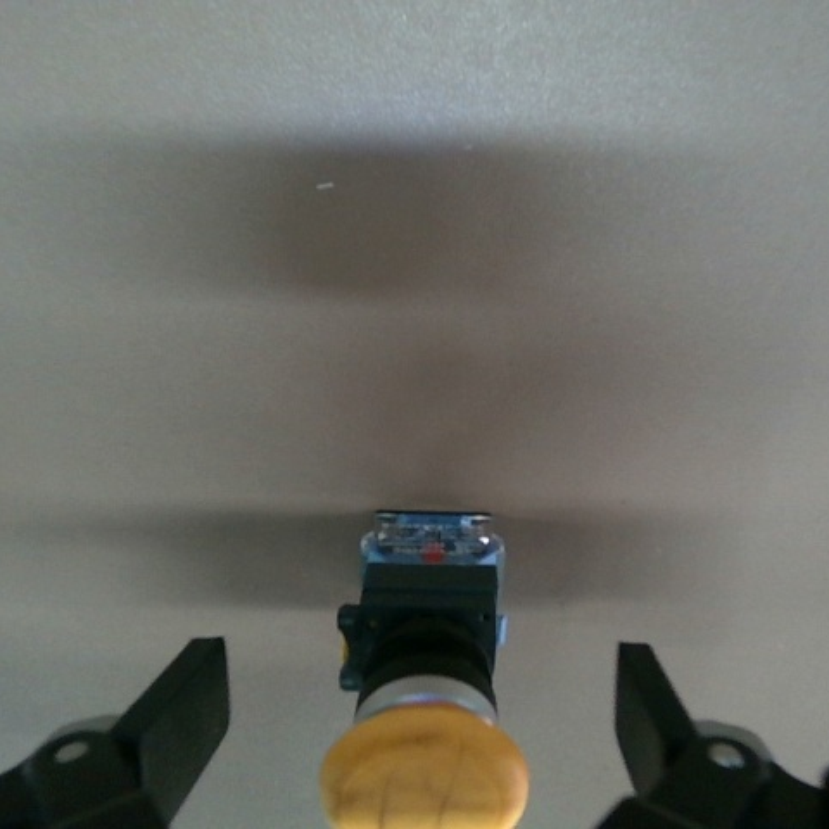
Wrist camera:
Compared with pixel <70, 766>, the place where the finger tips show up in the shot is higher.
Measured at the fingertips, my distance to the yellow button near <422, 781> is 1.9 inches.
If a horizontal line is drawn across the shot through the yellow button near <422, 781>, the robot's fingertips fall above it.
